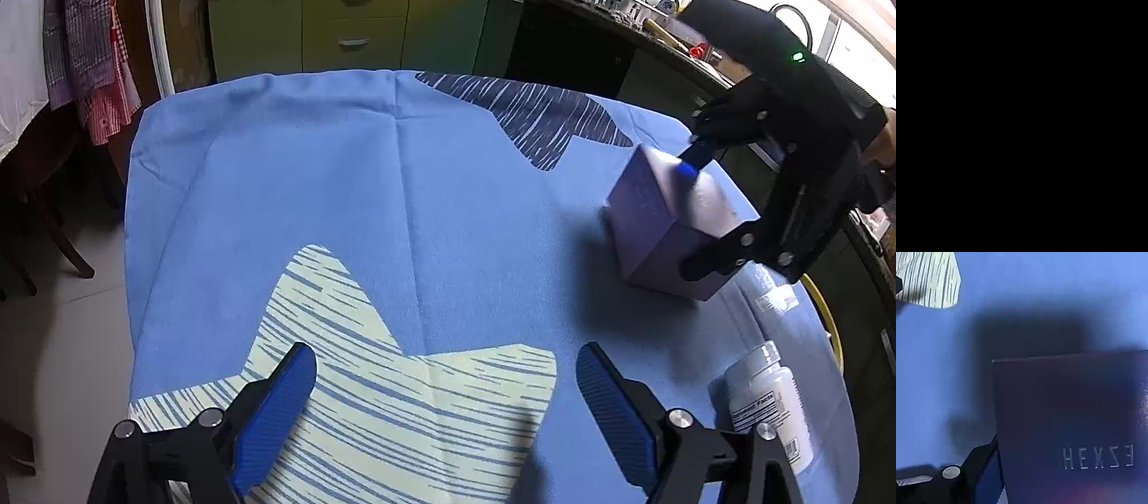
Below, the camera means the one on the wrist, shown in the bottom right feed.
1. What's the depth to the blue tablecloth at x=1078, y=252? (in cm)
13.5
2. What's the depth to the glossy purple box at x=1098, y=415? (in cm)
7.6
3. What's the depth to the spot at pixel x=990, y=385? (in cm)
15.0
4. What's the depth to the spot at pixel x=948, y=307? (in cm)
16.0
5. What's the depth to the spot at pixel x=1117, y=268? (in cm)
12.8
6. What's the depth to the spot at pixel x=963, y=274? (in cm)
15.8
